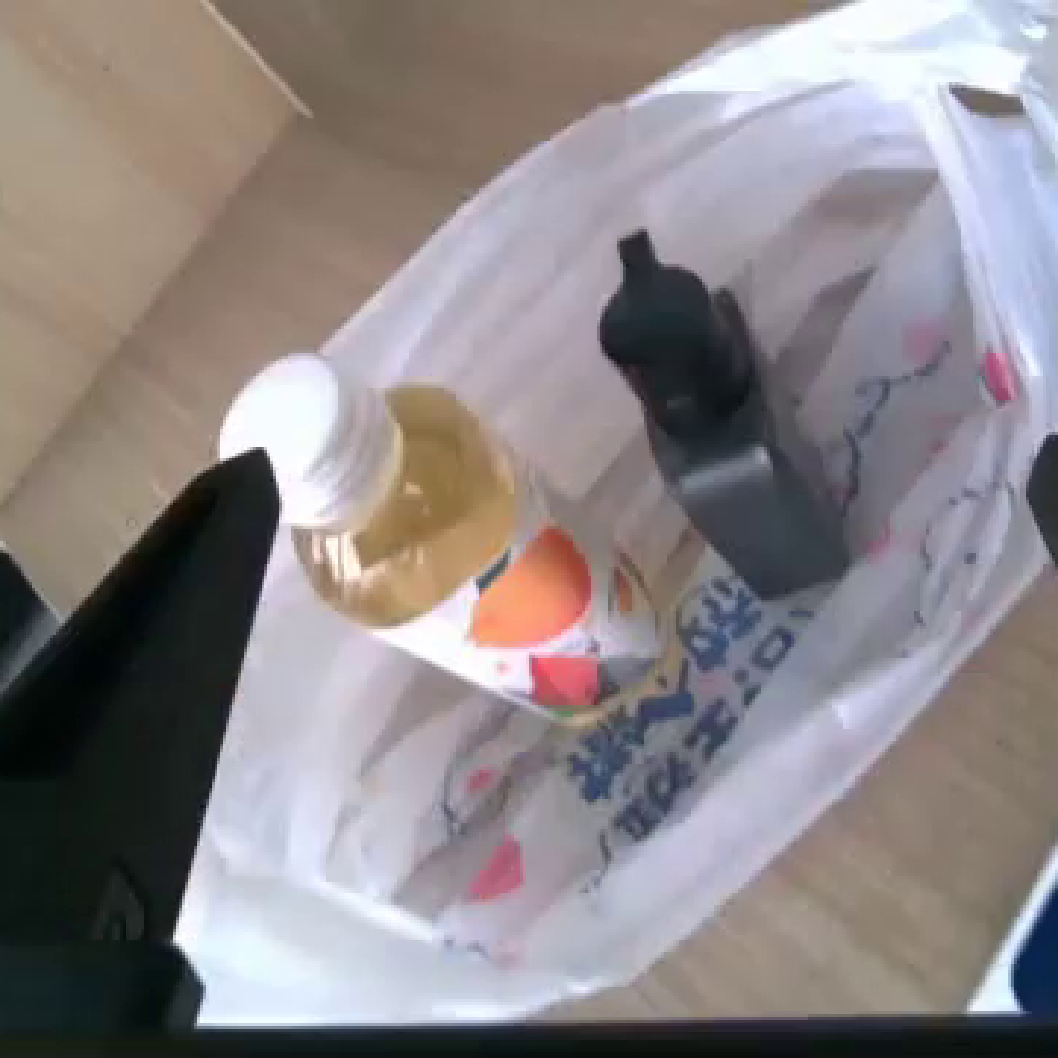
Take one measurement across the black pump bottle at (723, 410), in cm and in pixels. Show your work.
Real size ~ 3.4 cm
Opposite edges: (653, 445), (762, 392)
Apparent size = sqrt((762 - 653)**2 + (445 - 392)**2) = 121 px
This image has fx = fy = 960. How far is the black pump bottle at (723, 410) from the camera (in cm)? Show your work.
Distance from the camera = focal length * real size / apparent size = 960 * 3.4 / 121 = 27.0 cm
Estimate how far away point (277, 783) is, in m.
0.357
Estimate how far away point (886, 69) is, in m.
0.285
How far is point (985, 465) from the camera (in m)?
0.318
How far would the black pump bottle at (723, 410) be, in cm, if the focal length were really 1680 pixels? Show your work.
Distance from the camera = focal length * real size / apparent size = 1680 * 3.4 / 121 = 47.2 cm
